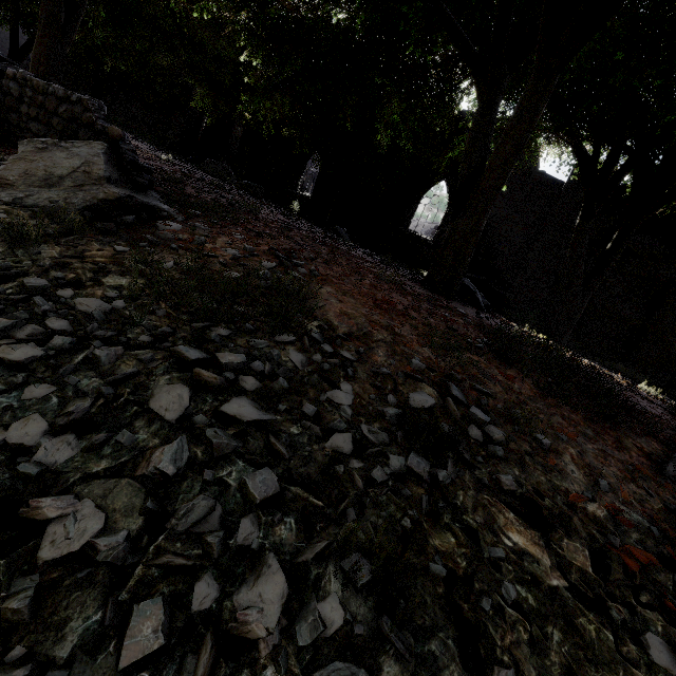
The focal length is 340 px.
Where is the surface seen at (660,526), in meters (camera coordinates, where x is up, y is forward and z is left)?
(-1.14, 2.05, -1.95)

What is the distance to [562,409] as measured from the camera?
2.89 meters

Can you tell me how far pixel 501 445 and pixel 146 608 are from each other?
203 cm

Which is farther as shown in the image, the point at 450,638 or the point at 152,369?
the point at 152,369

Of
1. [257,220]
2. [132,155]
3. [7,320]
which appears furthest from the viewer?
[257,220]

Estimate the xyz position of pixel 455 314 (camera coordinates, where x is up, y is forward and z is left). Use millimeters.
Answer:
(299, 4250, -1481)

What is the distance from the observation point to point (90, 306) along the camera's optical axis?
2072mm

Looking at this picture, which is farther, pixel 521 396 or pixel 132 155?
pixel 132 155

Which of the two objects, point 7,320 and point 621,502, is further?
point 621,502

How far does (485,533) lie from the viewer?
1605 millimetres

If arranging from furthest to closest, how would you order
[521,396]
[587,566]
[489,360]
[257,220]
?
[257,220], [489,360], [521,396], [587,566]

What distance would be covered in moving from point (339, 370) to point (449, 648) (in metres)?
1.51

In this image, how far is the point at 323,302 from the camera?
10.5 ft

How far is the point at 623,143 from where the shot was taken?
744 cm

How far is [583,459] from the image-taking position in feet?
7.80

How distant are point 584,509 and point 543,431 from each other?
0.58 m

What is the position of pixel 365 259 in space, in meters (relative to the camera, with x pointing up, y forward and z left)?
(1.30, 5.60, -0.46)

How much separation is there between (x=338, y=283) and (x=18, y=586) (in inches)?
126

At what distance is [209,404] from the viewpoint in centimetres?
174

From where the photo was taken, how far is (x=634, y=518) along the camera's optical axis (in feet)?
6.68

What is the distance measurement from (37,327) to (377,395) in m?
1.97

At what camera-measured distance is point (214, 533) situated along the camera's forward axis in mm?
1196

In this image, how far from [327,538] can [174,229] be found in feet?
11.0
